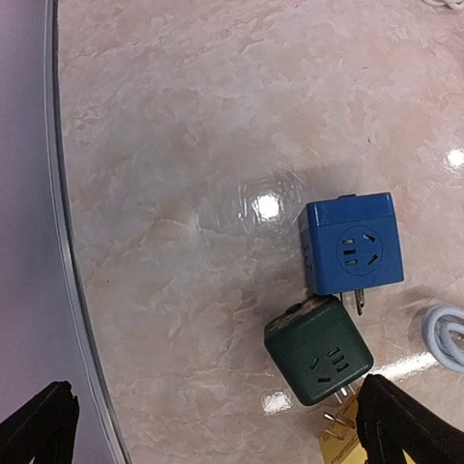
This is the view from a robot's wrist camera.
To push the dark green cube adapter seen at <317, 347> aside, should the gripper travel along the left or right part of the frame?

right

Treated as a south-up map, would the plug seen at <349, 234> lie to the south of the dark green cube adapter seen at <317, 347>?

yes

